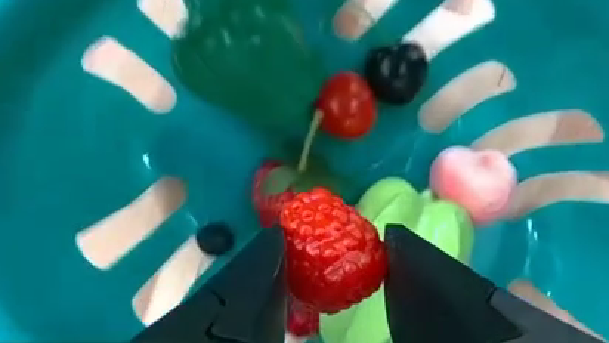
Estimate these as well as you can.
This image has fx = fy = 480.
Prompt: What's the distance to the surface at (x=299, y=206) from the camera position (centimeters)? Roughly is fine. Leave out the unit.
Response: 11

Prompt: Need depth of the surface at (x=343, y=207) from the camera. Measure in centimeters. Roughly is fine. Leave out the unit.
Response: 11

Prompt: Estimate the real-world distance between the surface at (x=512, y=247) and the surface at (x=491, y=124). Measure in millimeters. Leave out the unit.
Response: 56

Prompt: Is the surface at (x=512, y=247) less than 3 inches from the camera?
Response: No.

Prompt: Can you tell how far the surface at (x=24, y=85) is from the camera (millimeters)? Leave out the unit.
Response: 133

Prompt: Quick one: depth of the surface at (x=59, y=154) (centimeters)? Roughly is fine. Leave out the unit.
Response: 15

